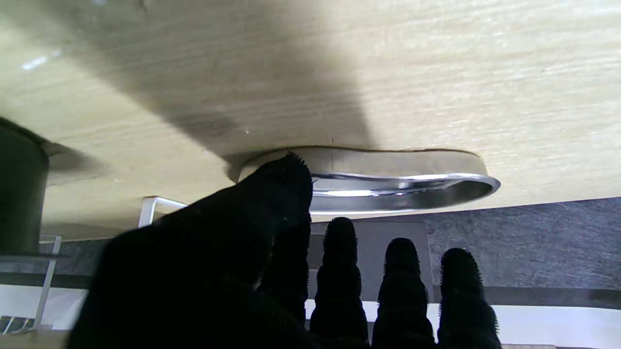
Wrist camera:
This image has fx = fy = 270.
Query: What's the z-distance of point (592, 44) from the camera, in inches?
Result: 3.2
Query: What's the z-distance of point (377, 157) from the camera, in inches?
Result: 5.9
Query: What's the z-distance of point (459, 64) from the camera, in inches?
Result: 3.5
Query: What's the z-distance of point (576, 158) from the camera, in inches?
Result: 7.1
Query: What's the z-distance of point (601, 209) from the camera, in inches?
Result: 13.7
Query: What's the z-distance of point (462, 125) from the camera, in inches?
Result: 5.2
